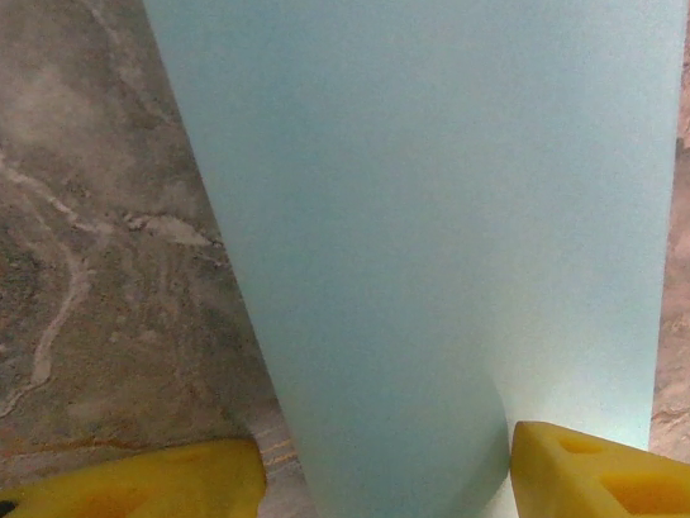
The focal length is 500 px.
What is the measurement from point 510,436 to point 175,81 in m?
0.09

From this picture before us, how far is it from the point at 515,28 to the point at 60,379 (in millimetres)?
86

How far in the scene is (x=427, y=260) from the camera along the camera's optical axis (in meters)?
0.08

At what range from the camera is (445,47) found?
0.235 ft

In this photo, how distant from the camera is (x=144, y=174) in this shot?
68 millimetres

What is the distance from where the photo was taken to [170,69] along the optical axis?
0.07 meters

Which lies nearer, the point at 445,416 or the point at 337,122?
the point at 337,122

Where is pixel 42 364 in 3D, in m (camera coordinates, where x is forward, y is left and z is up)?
(0.073, 0.044, -0.015)

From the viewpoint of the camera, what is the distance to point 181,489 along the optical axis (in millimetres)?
69

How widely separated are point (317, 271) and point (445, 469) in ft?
0.16

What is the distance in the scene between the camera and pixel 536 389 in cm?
10.1

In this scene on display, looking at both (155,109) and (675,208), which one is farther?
(675,208)

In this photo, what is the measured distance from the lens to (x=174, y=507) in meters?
0.07

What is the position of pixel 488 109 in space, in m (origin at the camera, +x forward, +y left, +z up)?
(0.077, -0.022, 0.023)

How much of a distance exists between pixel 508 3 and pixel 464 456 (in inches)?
3.18

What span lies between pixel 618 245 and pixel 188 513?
91 millimetres

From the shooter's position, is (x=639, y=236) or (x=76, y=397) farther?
(x=639, y=236)

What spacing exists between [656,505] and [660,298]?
5.7cm

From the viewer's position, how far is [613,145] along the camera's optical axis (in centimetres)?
8.8

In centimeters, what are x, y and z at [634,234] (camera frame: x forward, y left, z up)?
(9.9, -6.0, 0.5)

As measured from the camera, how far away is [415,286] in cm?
8.3
